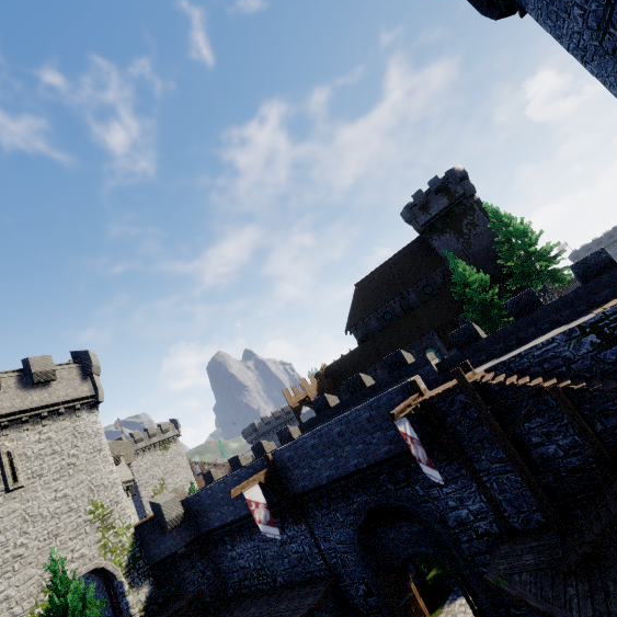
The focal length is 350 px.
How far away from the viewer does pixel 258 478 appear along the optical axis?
18.7m

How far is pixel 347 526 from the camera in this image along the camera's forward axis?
59.0 feet

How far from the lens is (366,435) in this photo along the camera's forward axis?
16775 millimetres

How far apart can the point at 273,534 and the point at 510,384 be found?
43.2ft

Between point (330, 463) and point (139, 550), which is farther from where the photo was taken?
point (139, 550)

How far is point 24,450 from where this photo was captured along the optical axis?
20.4 meters

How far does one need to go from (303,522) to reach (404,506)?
6527 mm

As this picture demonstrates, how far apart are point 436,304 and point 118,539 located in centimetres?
3583

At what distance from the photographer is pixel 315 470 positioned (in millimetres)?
18429

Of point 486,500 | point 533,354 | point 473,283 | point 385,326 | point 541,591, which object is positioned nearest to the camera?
point 541,591

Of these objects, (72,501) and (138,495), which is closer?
(72,501)

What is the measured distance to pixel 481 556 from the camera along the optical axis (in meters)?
14.6

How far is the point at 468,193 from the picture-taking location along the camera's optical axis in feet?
130

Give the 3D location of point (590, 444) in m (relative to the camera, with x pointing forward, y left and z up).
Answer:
(11.20, -8.84, -4.26)

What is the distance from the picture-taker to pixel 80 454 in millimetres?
22343

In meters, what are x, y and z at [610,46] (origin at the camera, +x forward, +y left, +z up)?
(8.83, -7.26, 6.29)

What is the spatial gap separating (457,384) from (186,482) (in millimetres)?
59241

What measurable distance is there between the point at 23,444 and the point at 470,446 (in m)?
24.8

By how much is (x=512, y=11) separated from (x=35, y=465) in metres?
31.2

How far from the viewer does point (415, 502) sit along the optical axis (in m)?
16.1

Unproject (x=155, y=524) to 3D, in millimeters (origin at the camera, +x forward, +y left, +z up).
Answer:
(22580, 10166, -14302)

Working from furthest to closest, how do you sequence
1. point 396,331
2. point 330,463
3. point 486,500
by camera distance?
1. point 396,331
2. point 330,463
3. point 486,500

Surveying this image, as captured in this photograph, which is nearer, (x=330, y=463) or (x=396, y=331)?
(x=330, y=463)
